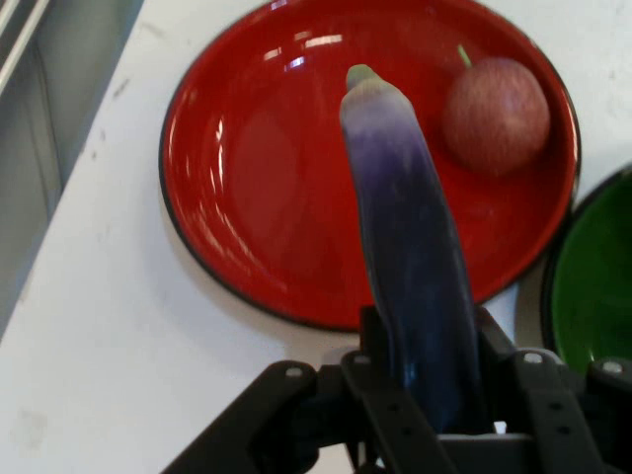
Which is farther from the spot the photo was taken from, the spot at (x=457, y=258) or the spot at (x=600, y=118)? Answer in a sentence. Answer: As for the spot at (x=457, y=258) and the spot at (x=600, y=118), the farther away is the spot at (x=600, y=118).
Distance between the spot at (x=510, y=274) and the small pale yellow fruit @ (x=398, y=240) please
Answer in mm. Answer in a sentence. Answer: This image doesn't seem to have a small pale yellow fruit in it.
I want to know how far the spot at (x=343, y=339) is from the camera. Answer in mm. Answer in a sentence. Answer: From the viewpoint of this photo, the spot at (x=343, y=339) is 340mm away.
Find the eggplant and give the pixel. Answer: (x=410, y=268)
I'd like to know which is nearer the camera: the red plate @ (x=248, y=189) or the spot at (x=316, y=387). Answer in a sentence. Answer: Of the red plate @ (x=248, y=189) and the spot at (x=316, y=387), the camera is closer to the spot at (x=316, y=387).
